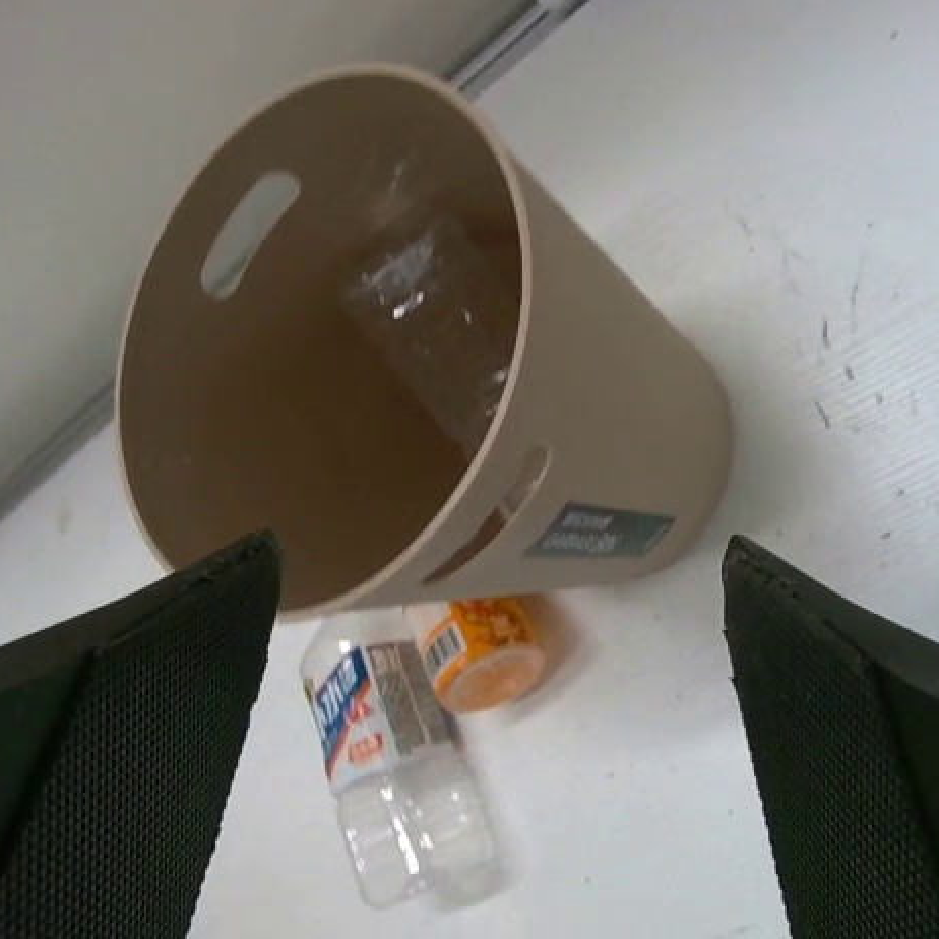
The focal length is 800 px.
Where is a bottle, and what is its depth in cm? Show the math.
Location: (413, 818)
Endpoints: (327, 776), (450, 739)
Span in the image = sqrt((450 - 327)**2 + (776 - 739)**2) = 128 px
Physical span ~ 7.4 cm
Distance from the camera = focal length * physical span / span in the image = 800 * 7.4 / 128 = 46.2 cm
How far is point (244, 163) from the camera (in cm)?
31.3
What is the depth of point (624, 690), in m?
0.45
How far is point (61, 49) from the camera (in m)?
0.48
